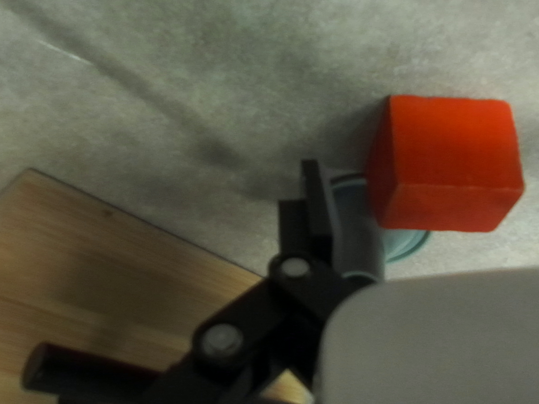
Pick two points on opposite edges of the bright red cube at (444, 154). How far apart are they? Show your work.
True span ≈ 4.3 cm
Opposite edges: (442, 230), (447, 97)
Span in pixels = √((447 - 442)² + (230 - 97)²) = 133 px
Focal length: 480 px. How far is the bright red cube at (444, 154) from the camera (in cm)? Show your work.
Depth = focal length · true span / span in pixels = 480 · 4.3 / 133 = 15.5 cm
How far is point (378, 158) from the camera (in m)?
0.163
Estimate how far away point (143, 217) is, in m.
0.212
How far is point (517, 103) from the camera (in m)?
0.155
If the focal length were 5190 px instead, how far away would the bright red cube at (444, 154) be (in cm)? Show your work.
Depth = focal length · true span / span in pixels = 5190 · 4.3 / 133 = 167.8 cm
